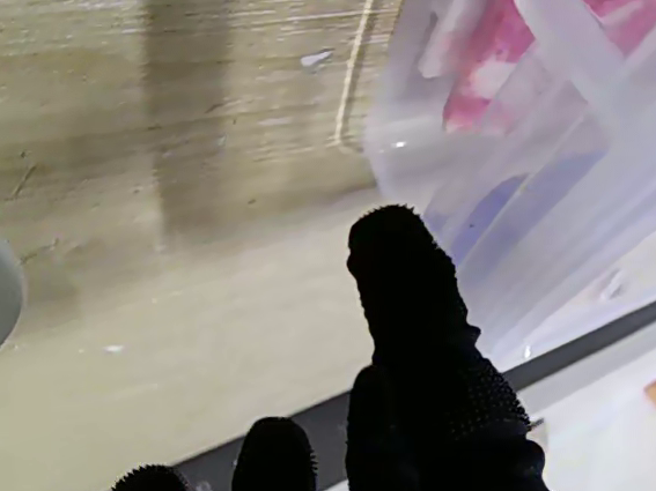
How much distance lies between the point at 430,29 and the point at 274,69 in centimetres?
3.9

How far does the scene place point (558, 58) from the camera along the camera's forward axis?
90mm

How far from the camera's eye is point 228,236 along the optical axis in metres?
0.207

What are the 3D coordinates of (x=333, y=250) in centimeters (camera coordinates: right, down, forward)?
(0.3, 0.2, 25.0)

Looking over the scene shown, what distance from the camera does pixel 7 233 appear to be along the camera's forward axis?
164 mm

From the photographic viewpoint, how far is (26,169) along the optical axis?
0.484ft

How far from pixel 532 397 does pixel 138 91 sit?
486mm

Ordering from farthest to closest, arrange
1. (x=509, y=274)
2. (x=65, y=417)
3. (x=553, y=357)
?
(x=553, y=357)
(x=65, y=417)
(x=509, y=274)

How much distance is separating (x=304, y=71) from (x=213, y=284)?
10.2 cm

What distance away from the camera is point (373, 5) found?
14.3cm

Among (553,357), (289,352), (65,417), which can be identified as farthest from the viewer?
(553,357)

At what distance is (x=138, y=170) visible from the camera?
0.530 ft

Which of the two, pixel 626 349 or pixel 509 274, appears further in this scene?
pixel 626 349

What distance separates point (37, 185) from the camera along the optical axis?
15.3cm

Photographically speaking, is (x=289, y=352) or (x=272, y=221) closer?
(x=272, y=221)

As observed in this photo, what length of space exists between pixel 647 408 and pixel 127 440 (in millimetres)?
460

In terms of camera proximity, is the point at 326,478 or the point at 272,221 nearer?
the point at 272,221

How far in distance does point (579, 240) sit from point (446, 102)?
0.089m

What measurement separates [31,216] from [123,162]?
0.082 feet

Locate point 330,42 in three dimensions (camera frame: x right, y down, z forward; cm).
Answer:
(0.1, -4.6, 14.8)

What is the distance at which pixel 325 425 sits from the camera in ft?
1.601

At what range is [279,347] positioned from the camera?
32.6cm

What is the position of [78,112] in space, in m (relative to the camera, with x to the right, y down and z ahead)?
(-0.049, -0.026, 0.139)
